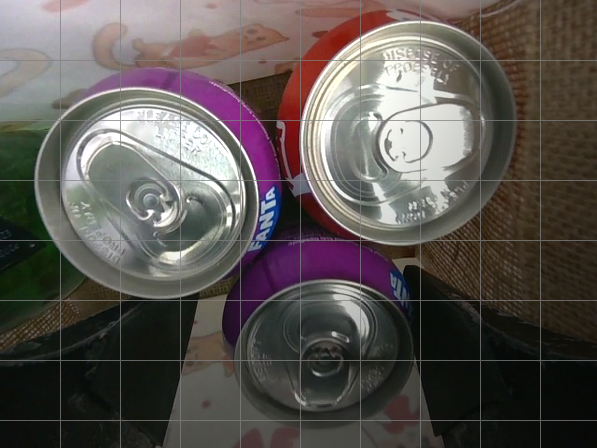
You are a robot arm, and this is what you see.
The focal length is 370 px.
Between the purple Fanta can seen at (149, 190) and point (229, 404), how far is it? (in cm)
11.8
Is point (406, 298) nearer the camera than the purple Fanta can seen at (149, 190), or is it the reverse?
purple Fanta can seen at (149, 190)
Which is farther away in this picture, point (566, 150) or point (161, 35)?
point (161, 35)
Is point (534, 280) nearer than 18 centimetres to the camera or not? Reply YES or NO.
YES
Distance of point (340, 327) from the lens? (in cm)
10.4
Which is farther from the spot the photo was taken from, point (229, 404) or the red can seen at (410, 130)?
point (229, 404)
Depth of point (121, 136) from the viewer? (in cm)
8.7
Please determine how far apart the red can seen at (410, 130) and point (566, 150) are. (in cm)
3.3
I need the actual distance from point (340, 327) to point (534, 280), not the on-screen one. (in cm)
5.2
